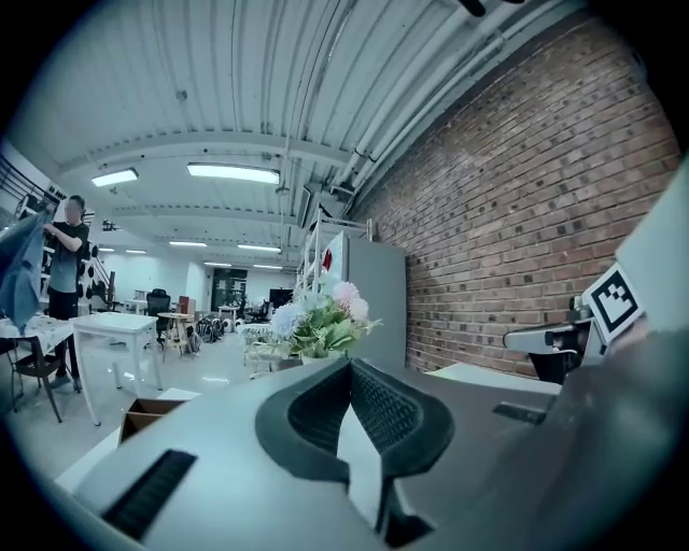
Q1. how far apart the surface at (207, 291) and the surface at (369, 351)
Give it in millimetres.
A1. 4312 millimetres

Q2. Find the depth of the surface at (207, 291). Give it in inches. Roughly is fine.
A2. 130 inches

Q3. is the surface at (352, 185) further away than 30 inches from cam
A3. Yes

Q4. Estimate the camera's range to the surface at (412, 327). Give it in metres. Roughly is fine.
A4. 1.17 metres

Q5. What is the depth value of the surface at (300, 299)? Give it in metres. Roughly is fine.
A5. 0.29 metres

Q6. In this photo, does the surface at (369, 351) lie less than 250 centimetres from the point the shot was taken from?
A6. Yes

